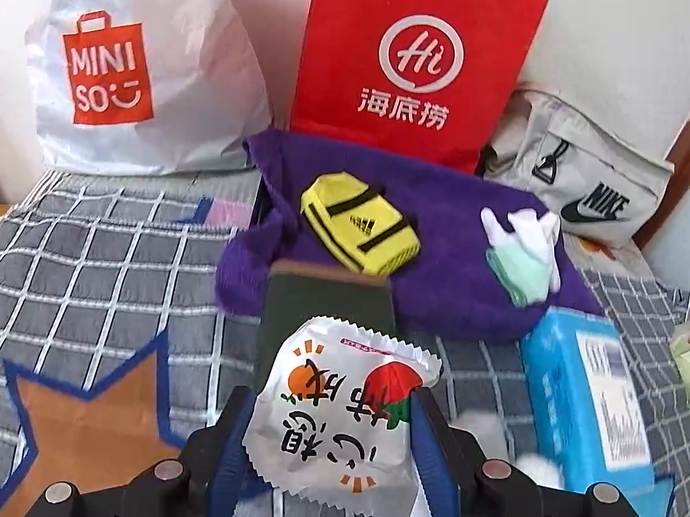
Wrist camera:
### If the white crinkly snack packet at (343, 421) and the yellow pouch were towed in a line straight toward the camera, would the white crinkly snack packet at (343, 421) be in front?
yes

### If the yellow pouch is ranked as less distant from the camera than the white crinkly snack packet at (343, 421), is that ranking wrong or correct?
wrong

